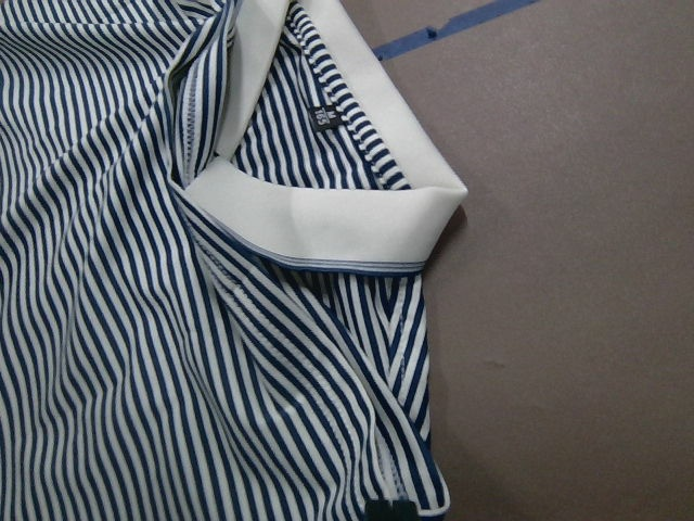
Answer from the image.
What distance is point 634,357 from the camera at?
18.3 cm, roughly.
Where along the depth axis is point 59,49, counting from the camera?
31.8 cm from the camera.
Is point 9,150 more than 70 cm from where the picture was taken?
No.
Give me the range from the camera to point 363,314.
20.6 cm or so.
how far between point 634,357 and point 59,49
Just about 36.1 cm.
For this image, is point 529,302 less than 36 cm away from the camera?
Yes.
